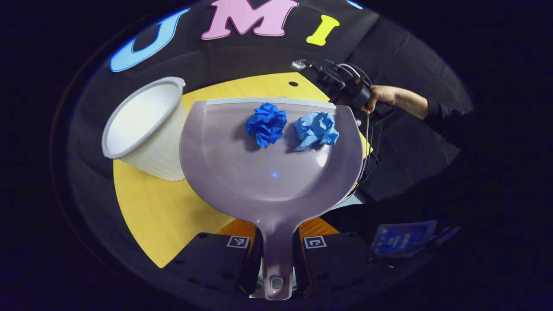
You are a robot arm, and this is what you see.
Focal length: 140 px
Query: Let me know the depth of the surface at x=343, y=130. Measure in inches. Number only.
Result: 6.4
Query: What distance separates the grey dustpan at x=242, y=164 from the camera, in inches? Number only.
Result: 6.1
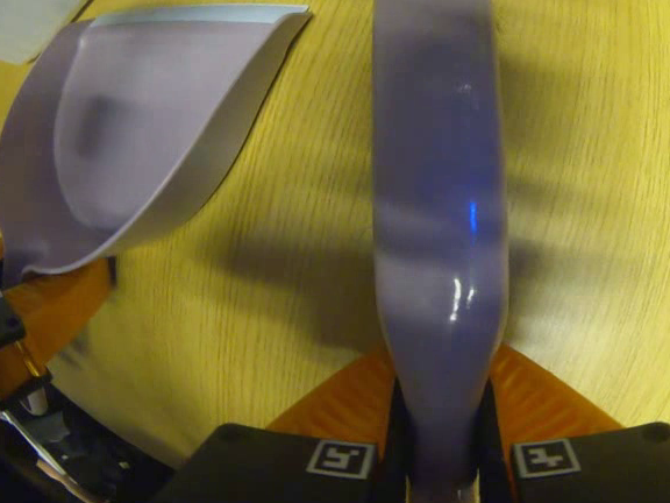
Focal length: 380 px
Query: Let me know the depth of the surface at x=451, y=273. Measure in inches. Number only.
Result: 3.5
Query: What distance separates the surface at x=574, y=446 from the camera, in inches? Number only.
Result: 2.4
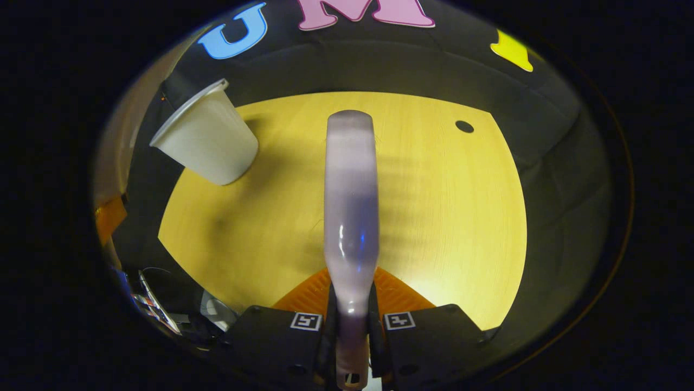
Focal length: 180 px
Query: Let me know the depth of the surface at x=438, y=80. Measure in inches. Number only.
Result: 7.1
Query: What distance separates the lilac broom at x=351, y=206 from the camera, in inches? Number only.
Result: 3.7
